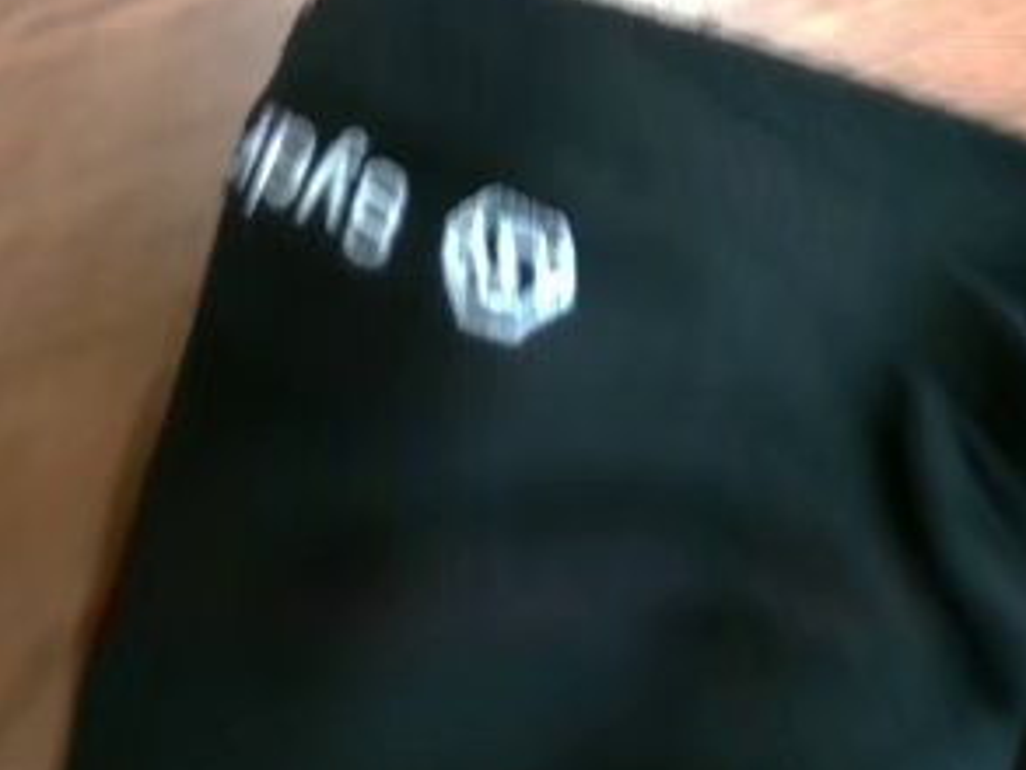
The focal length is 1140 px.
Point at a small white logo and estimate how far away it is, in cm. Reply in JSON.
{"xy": [509, 239], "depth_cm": 15.4}
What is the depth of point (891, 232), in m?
0.162
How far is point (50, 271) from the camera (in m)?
0.156
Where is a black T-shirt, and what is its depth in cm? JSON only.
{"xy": [726, 397], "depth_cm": 16.1}
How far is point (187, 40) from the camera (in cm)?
15.6
